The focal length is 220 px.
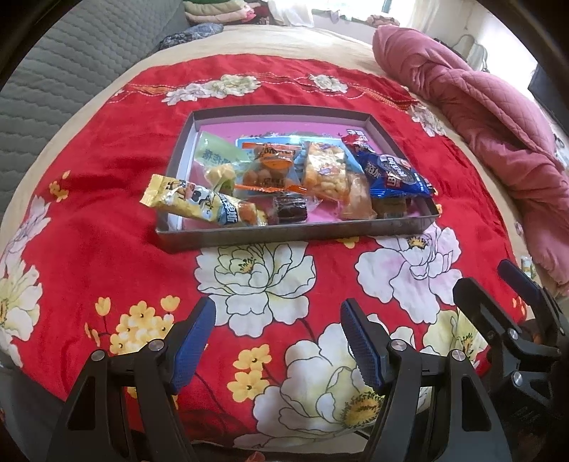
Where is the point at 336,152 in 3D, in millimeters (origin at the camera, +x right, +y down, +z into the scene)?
(67, -109, 239)

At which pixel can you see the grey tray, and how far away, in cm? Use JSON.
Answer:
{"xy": [295, 231], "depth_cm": 19.4}

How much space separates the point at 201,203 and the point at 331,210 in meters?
0.14

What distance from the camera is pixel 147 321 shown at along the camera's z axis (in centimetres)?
15.1

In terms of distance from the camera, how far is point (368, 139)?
0.32 metres

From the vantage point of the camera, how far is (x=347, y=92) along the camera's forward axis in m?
0.41

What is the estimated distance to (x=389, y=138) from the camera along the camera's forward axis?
28.4 centimetres

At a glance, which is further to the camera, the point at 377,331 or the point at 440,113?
the point at 440,113

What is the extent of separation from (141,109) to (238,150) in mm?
302

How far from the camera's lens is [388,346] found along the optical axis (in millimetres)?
73

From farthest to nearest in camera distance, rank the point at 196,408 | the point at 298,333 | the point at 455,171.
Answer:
the point at 455,171
the point at 298,333
the point at 196,408

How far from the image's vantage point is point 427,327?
171 mm

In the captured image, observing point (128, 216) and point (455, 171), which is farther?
point (455, 171)

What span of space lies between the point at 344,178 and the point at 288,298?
135mm

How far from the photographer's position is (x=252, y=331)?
0.17m

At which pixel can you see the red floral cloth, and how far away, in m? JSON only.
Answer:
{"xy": [107, 185], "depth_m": 0.225}

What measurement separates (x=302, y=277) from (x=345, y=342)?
7.0 centimetres

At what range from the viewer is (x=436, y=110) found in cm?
51.4

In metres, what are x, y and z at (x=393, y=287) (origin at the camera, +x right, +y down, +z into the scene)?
(0.113, 0.044, 0.196)
